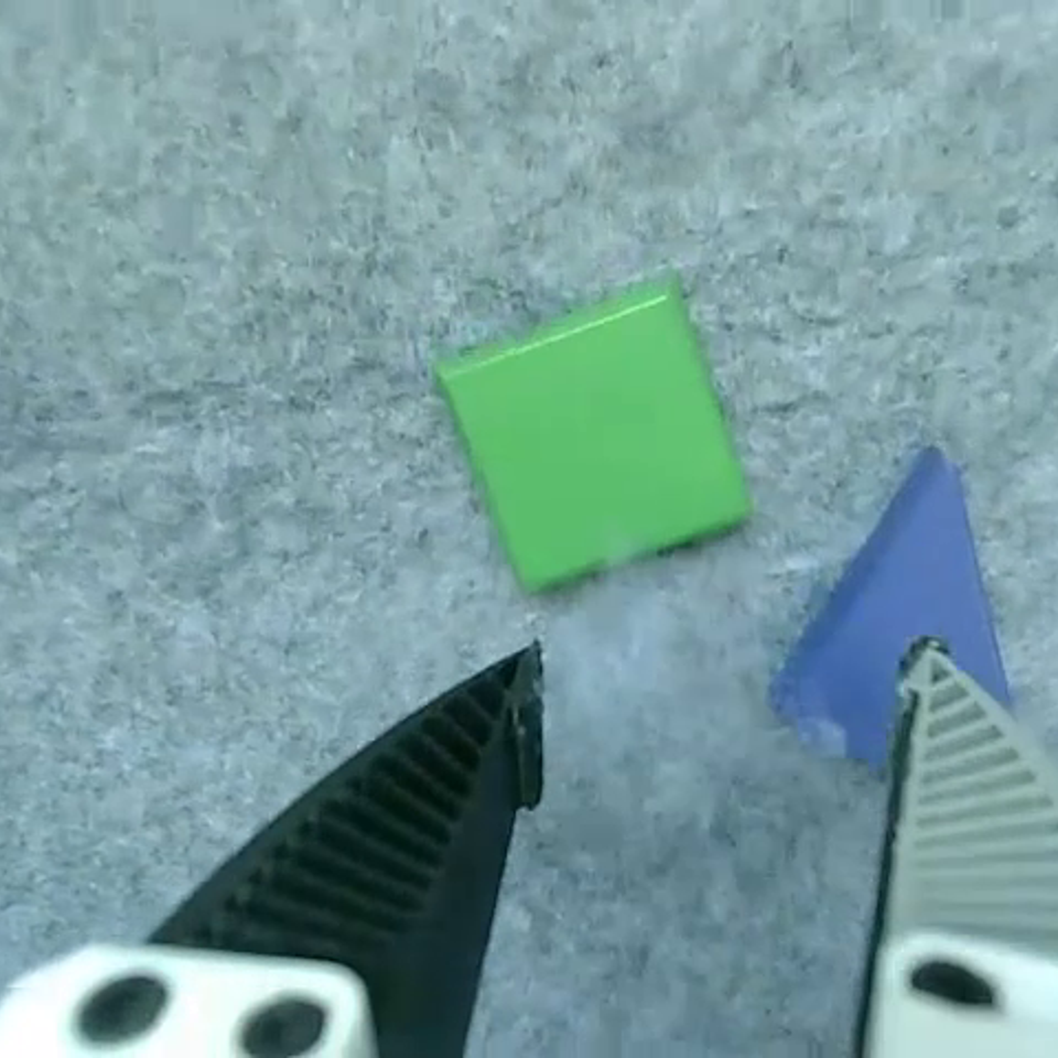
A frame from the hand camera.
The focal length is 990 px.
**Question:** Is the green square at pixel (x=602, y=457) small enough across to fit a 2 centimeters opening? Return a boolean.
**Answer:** false

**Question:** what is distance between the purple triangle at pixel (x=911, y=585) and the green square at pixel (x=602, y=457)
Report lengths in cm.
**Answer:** ~4.8 centimeters

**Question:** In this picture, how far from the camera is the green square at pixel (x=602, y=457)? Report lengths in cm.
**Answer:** ~13.9 centimeters

